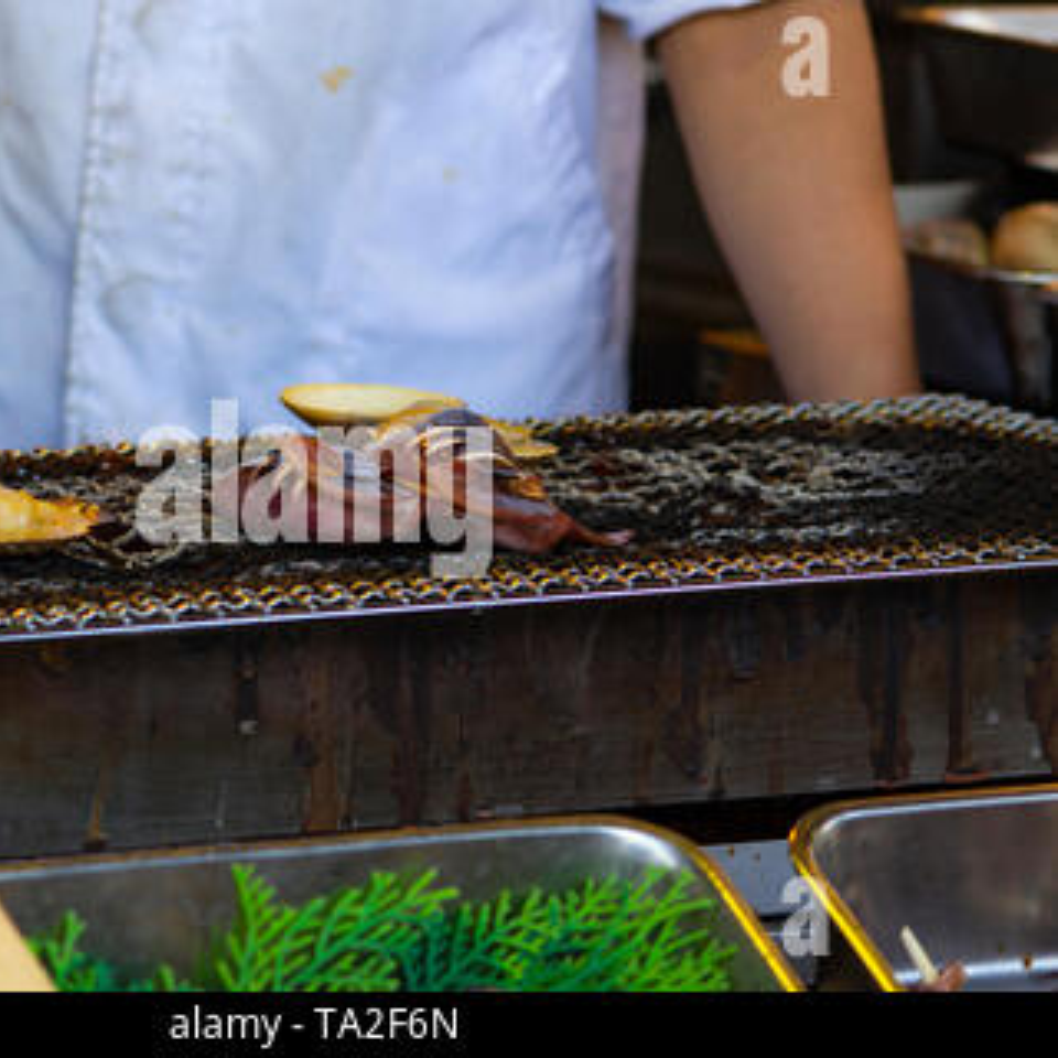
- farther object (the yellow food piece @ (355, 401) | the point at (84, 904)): the yellow food piece @ (355, 401)
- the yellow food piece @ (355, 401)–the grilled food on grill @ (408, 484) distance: 0.21 metres
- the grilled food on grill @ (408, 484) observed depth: 1.32 metres
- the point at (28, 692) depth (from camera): 1.18 metres
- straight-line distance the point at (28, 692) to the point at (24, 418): 0.60 metres
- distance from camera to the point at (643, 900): 1.06 metres
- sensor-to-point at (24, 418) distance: 1.77 metres
